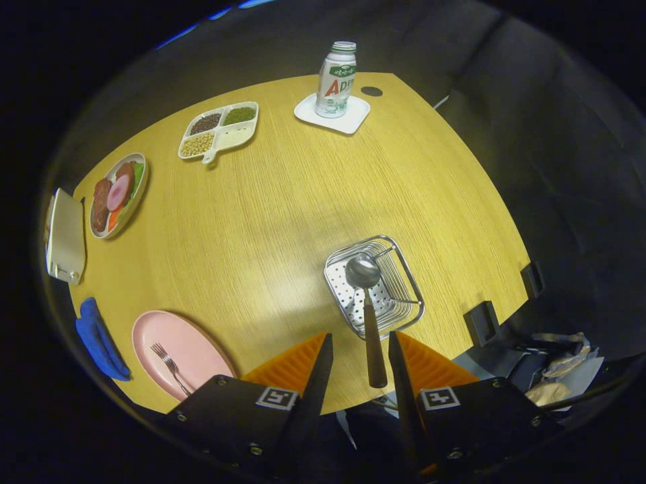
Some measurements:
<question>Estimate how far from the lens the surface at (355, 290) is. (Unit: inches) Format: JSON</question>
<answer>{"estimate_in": 10.9}</answer>
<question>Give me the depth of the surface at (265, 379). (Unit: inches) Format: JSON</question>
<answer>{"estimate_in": 3.3}</answer>
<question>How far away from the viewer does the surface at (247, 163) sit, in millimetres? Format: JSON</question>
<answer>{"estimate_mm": 343}</answer>
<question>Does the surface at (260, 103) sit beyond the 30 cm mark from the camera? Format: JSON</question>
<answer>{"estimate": true}</answer>
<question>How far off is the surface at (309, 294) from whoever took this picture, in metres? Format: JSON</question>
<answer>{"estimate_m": 0.281}</answer>
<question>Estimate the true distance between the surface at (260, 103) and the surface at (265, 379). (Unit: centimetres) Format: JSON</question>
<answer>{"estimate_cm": 58.1}</answer>
